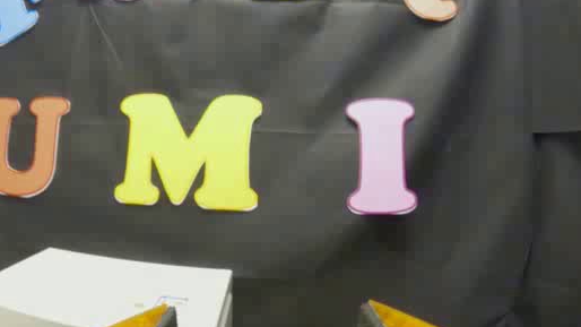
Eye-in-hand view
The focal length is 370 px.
Q: The surface at [150, 144] — depth (centimetres)? Number only.
A: 84.8
Q: The surface at [198, 135] — depth (centimetres)? Number only.
A: 85.9
Q: The surface at [426, 203] — depth (centimetres)? Number only.
A: 85.8
Q: The surface at [341, 138] — depth (centimetres)? Number only.
A: 86.1
Q: The surface at [423, 70] — depth (centimetres)? Number only.
A: 86.5
